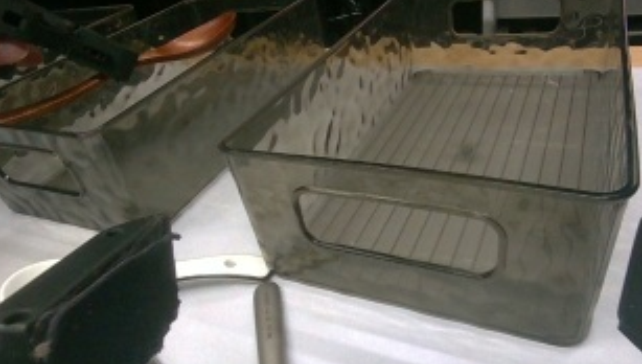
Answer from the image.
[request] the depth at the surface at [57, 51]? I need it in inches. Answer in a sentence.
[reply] From the lens, the surface at [57, 51] is about 12.0 in away.
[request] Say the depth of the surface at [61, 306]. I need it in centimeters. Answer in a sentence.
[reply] The surface at [61, 306] lies at roughly 6.3 cm from the camera.
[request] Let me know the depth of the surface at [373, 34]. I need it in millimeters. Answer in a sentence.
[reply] The camera sees the surface at [373, 34] at a depth of 321 mm.
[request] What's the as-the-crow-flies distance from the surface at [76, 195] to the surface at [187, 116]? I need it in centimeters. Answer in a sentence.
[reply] The direct distance between the surface at [76, 195] and the surface at [187, 116] works out to 8.1 cm.
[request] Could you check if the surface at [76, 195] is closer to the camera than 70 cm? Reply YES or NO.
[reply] YES.
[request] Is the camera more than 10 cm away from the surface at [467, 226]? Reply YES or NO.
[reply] YES.
